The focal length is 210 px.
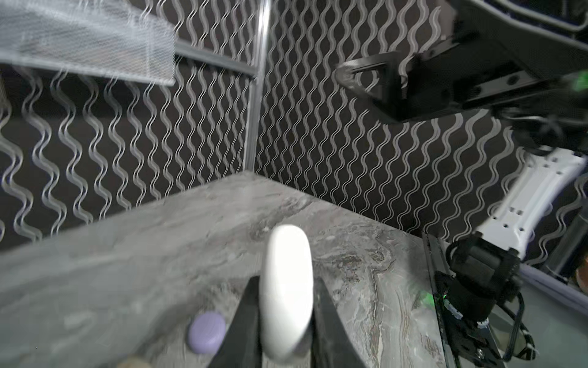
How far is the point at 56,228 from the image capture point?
44.5 centimetres

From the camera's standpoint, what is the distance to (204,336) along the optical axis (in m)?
0.28

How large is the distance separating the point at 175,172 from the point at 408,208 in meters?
0.78

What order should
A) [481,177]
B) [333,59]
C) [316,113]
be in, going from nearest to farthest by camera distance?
[481,177] < [333,59] < [316,113]

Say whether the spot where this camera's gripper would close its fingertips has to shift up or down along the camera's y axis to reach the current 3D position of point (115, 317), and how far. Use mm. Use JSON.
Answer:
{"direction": "down", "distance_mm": 146}

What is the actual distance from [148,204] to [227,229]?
0.24 meters

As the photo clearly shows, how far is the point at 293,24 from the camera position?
76.7cm

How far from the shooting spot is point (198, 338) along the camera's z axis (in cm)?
27.8

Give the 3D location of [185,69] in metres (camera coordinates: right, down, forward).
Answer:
(-0.309, -0.287, 0.616)

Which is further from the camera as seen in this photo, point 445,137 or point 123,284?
point 445,137

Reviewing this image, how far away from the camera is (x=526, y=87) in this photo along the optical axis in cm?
13.4

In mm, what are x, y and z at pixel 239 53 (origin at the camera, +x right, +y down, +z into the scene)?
(-188, -416, 775)

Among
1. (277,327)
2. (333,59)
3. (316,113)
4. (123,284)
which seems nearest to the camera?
(277,327)

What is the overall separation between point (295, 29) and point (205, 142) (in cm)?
51.2

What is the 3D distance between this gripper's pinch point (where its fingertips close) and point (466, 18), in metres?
0.15

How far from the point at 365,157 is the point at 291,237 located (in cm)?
69.5

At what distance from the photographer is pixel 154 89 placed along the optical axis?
0.55 m

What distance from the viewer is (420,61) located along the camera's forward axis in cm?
19.5

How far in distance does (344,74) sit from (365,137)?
567 millimetres

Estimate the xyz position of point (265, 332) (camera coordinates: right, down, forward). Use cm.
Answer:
(-0.8, 5.0, 6.9)

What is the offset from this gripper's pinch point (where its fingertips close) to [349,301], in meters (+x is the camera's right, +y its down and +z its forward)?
(0.117, 0.179, 0.297)

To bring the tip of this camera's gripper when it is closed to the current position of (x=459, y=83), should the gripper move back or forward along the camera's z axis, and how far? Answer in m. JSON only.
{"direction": "forward", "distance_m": 0.070}

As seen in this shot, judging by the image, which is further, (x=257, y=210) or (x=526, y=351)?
(x=257, y=210)

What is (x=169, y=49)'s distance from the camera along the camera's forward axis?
431mm

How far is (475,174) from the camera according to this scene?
586mm

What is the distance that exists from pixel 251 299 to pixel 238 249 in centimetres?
42.1
